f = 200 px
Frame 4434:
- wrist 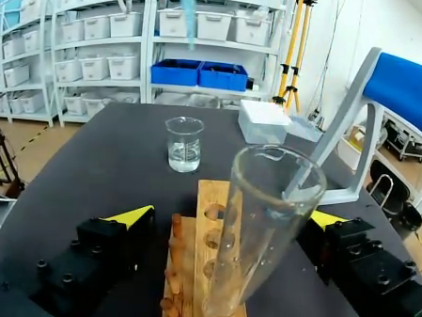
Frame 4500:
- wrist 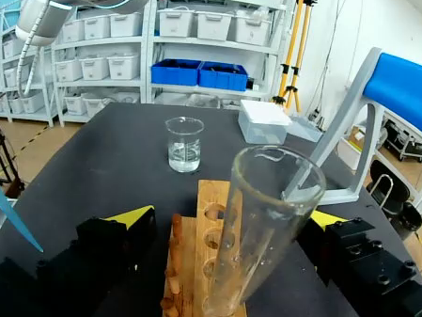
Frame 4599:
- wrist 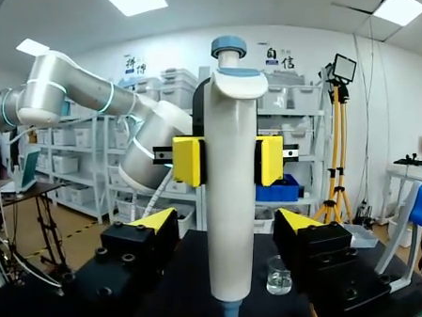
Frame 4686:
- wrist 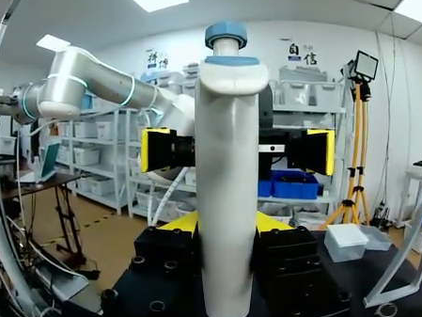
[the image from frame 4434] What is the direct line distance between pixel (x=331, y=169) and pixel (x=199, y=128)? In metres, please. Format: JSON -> {"result_m": 0.3}
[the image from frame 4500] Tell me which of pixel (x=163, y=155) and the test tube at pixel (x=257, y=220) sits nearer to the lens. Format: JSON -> {"result": "test tube at pixel (x=257, y=220)"}
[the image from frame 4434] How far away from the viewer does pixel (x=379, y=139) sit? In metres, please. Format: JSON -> {"result_m": 2.0}
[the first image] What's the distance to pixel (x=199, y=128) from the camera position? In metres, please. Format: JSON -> {"result_m": 0.3}
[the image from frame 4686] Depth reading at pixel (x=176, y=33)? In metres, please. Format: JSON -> {"result_m": 2.5}
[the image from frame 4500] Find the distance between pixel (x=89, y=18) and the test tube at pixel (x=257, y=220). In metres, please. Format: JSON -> {"result_m": 2.2}
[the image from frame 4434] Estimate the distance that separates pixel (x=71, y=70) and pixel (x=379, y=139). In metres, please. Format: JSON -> {"result_m": 3.9}
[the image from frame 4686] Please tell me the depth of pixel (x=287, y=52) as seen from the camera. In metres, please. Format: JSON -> {"result_m": 2.0}
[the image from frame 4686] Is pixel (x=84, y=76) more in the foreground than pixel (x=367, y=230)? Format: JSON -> {"result": true}
